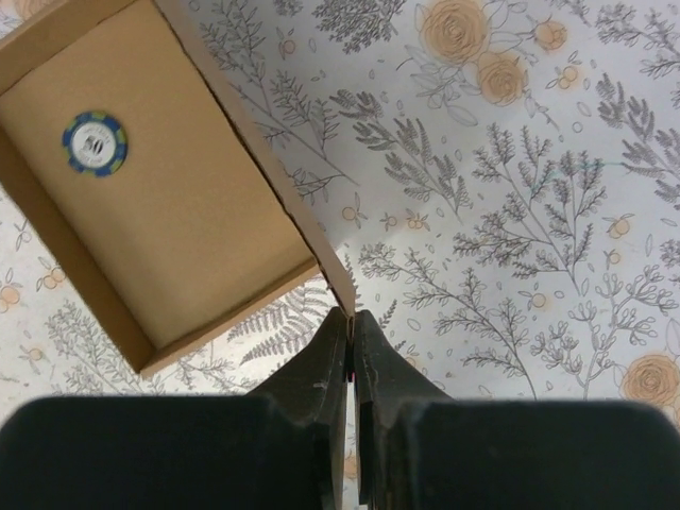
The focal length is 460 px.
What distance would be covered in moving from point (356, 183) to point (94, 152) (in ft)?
0.537

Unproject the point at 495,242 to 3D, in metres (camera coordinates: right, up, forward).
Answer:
(0.100, 0.008, 0.291)

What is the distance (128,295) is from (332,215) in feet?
0.467

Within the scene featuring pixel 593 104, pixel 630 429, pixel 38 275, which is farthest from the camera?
pixel 38 275

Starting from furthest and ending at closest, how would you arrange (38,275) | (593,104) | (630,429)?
(38,275) → (593,104) → (630,429)

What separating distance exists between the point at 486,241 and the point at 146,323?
227 millimetres

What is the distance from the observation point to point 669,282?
0.289 meters

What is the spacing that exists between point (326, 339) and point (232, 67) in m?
0.229

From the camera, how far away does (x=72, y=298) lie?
1.012ft

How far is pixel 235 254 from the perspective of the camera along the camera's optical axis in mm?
295

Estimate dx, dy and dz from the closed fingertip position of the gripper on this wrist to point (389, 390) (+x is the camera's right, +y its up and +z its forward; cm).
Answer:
(0.5, -0.4, -6.9)

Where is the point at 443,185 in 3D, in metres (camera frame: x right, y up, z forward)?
(0.065, 0.044, 0.288)

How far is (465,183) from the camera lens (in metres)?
0.287

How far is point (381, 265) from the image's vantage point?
296 millimetres

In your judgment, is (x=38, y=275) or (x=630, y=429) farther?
(x=38, y=275)

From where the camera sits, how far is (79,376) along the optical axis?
0.315 metres

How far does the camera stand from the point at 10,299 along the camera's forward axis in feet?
1.018

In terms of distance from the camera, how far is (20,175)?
11.16 inches

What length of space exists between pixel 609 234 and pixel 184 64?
285mm

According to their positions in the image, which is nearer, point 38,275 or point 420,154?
point 420,154

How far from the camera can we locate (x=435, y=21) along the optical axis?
276mm

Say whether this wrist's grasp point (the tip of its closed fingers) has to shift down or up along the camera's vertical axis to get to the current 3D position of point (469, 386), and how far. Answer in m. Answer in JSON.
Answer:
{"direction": "down", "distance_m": 0.068}

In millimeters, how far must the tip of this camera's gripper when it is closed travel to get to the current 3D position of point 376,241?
149

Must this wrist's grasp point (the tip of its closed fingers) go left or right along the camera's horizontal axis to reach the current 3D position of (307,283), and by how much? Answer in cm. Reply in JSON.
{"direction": "left", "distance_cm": 2.5}

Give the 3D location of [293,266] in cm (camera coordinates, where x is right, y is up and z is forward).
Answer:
(-2.9, -0.7, 29.4)

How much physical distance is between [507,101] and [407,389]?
0.814ft

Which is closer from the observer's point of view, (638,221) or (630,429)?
(630,429)
